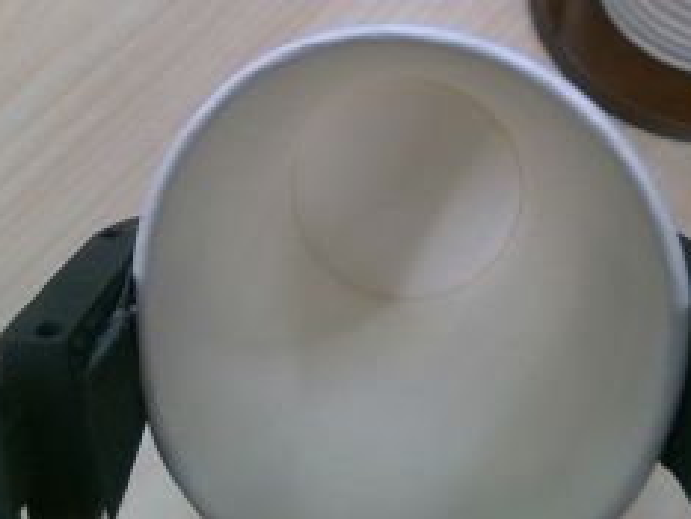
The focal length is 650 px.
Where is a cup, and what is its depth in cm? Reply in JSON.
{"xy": [410, 315], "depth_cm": 11.9}
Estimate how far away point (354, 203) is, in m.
0.121
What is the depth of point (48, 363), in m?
0.066
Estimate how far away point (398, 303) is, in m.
0.124
